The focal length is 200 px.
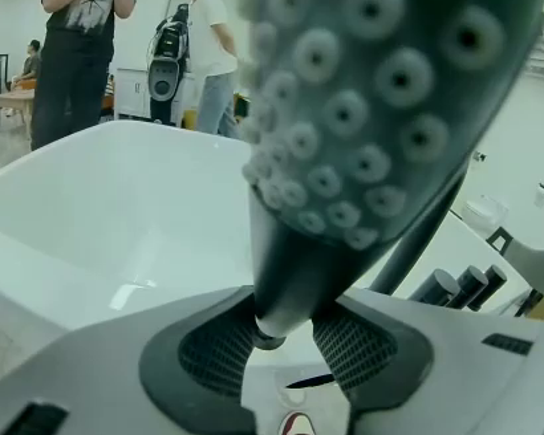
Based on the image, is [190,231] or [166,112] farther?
[166,112]

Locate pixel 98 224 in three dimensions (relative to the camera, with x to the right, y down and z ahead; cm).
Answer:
(-55.6, 3.8, 53.6)

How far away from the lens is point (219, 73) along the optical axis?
1.01 m

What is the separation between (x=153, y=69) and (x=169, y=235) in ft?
6.37

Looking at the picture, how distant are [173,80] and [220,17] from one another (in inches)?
51.65

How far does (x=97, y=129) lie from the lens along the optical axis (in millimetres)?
514

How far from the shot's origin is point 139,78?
1.82 meters

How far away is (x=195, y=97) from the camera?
2428 mm

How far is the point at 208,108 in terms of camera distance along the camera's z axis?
1146 mm

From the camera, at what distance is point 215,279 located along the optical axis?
2.408 feet

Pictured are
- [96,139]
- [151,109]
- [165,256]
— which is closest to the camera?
[96,139]

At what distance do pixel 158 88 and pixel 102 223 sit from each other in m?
1.93

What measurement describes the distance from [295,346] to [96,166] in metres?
0.83

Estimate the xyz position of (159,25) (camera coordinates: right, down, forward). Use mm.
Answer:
(-1205, -1950, 1368)

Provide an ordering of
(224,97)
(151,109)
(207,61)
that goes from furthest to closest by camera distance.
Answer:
(151,109), (224,97), (207,61)

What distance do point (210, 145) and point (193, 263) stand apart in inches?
18.49

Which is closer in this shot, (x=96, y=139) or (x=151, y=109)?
(x=96, y=139)

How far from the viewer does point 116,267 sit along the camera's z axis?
584 mm

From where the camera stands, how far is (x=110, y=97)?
2099 mm

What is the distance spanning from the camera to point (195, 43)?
2.917 feet

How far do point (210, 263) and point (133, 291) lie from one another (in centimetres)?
29.9

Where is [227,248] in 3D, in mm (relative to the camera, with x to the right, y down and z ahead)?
(-190, 135, 852)

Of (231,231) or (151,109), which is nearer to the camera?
(231,231)
